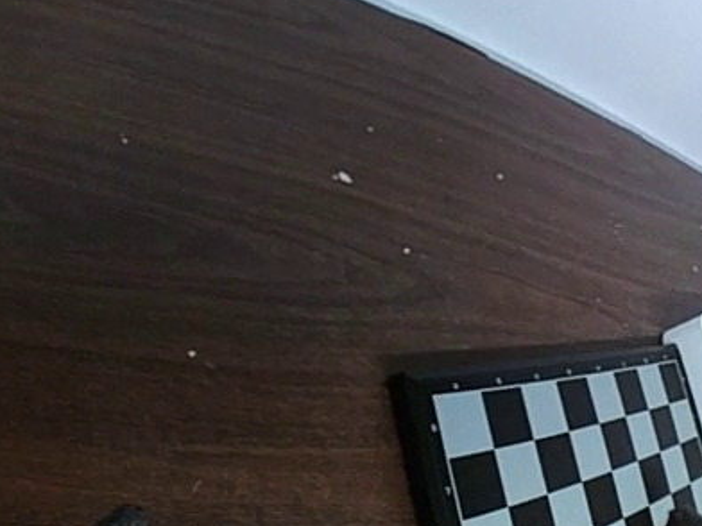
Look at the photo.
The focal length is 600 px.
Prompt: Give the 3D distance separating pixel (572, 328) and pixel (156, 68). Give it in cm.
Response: 31.5

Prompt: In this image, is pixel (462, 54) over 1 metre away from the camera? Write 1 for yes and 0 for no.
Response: 0

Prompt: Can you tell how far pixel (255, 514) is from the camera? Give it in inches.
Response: 9.4

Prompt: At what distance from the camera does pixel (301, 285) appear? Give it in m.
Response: 0.300

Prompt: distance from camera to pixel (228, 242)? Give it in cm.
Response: 28.8

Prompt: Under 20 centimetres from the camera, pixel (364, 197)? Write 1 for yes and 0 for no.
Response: 0

